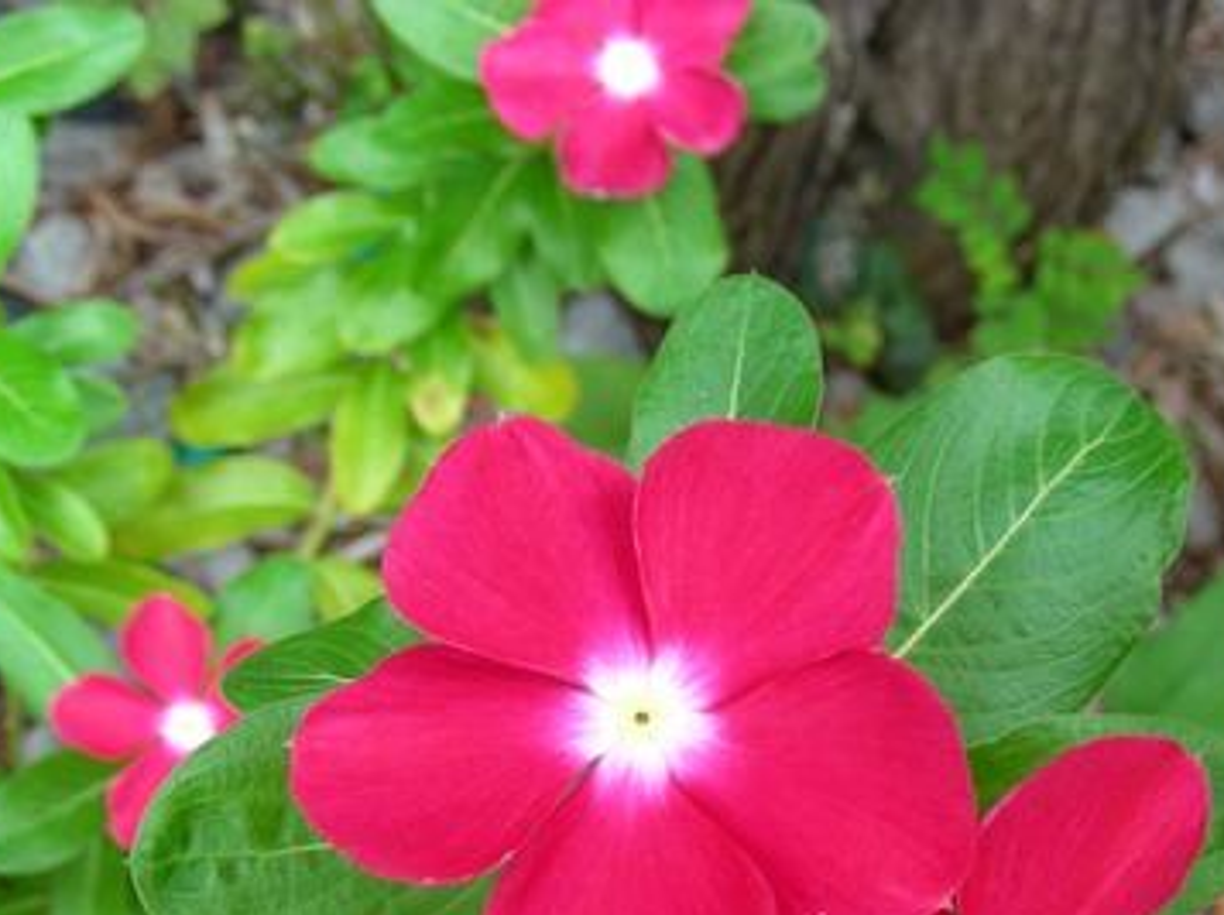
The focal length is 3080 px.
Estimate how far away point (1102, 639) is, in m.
0.229
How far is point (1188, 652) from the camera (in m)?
0.433
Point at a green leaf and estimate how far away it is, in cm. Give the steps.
Location: (1030, 536)
Edge pixels: (989, 738), (1061, 361)
Size in the image = √((1061 − 989)² + (738 − 361)²) = 384 px
Actual size ≈ 2.9 cm
Depth = focal length × actual size / size in the image = 3080 × 2.9 / 384 = 23.3 cm
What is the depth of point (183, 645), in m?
0.309
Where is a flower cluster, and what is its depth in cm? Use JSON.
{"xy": [790, 892], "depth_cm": 20.2}
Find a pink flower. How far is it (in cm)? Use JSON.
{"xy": [646, 728], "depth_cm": 20.7}
